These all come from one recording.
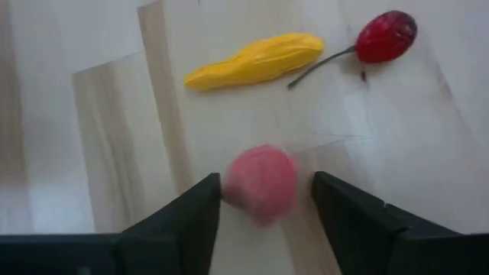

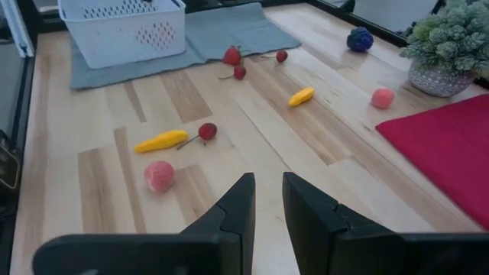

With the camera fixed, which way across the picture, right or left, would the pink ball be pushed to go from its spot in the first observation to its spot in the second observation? Left.
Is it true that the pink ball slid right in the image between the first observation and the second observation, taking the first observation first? No.
